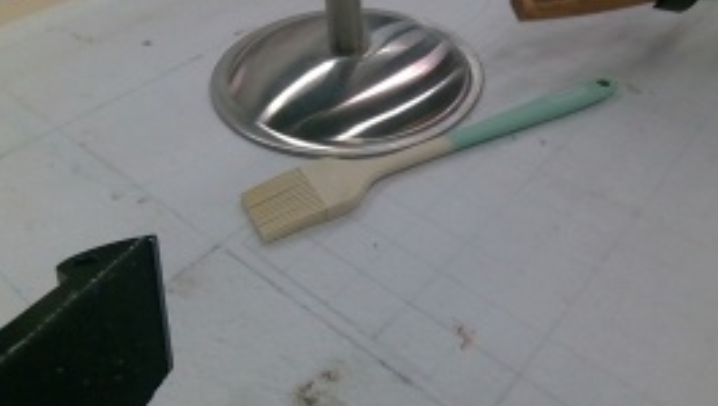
Prompt: How far does the camera sit from pixel (31, 258)? [centimeters] Reply in plain English.
Response: About 24.1 centimetres from the camera.

Prompt: How far does the camera sit from the pastry brush @ (413, 166)? [centimeters] Reply in plain English.
Response: About 27.2 centimetres from the camera.

Prompt: How far does the camera sit from pixel (421, 285)? [centimeters] Reply in plain English.
Response: About 22.3 centimetres from the camera.

Prompt: How far does the camera sit from pixel (361, 282)? [centimeters] Reply in plain English.
Response: About 22.5 centimetres from the camera.

Prompt: How far does the camera sit from pixel (575, 326)? [centimeters] Reply in plain English.
Response: About 20.6 centimetres from the camera.

Prompt: How far does the camera sit from pixel (361, 44)? [centimeters] Reply in plain English.
Response: About 31.8 centimetres from the camera.

Prompt: Where along the depth axis is pixel (340, 242), counting from the camera? [centimeters] Reply in plain English.
Response: Depth: 24.0 centimetres.

